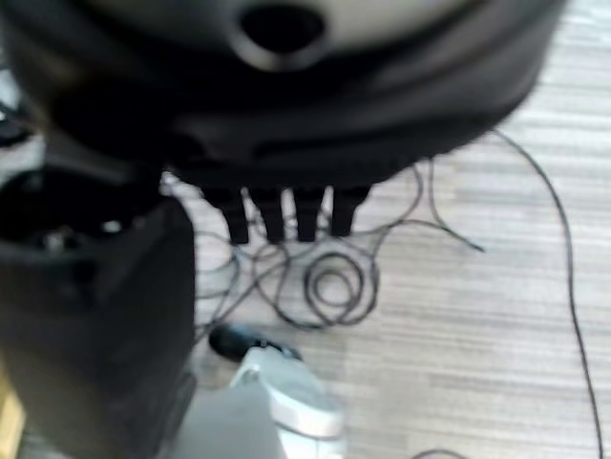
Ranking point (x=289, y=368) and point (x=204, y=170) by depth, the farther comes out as point (x=289, y=368).
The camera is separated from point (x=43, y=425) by 0.08 m.
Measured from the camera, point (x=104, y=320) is 0.06 m away.
